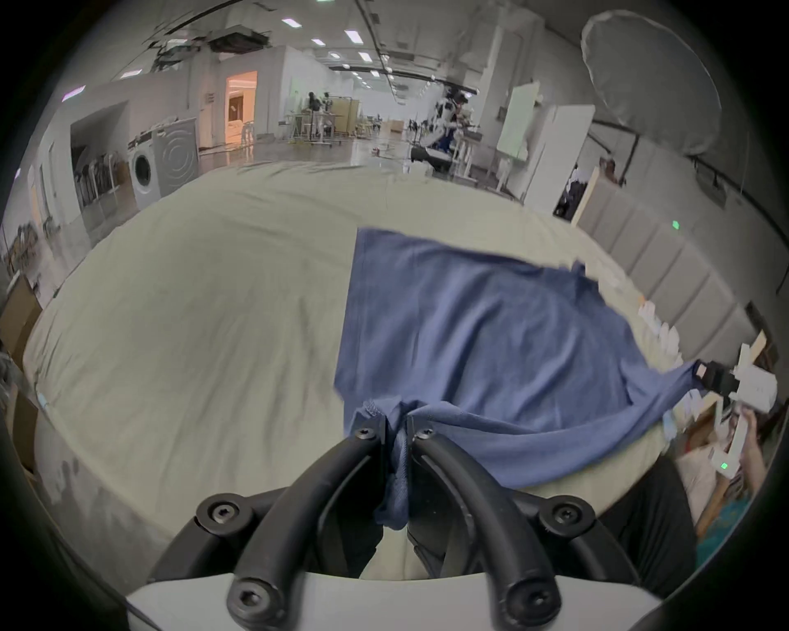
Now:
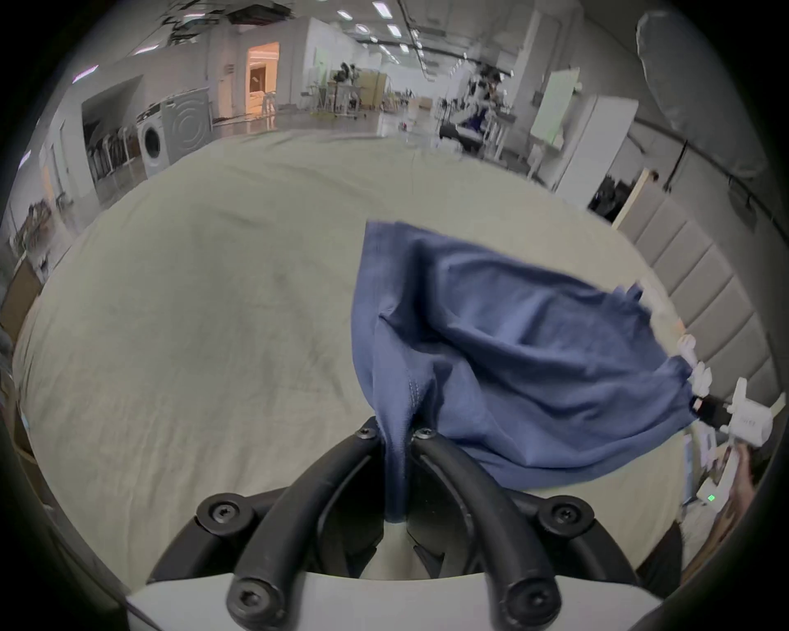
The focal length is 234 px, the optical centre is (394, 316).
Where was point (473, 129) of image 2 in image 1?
[442, 150]
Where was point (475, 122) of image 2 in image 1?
[444, 143]
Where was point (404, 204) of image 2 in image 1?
[380, 218]
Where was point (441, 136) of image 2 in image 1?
[413, 159]
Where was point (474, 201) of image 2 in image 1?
[433, 212]
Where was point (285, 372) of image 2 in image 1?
[313, 307]
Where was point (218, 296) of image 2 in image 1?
[260, 273]
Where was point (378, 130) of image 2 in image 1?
[352, 156]
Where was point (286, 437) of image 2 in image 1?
[316, 339]
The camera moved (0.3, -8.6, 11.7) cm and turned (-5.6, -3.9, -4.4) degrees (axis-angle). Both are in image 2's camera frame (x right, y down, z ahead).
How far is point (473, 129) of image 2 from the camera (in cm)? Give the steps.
In image 1: (442, 150)
Lens distortion: too large to triangulate
Depth ~ 286.7 cm
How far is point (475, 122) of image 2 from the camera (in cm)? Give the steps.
In image 1: (444, 143)
Lens distortion: too large to triangulate
Depth ~ 282.3 cm
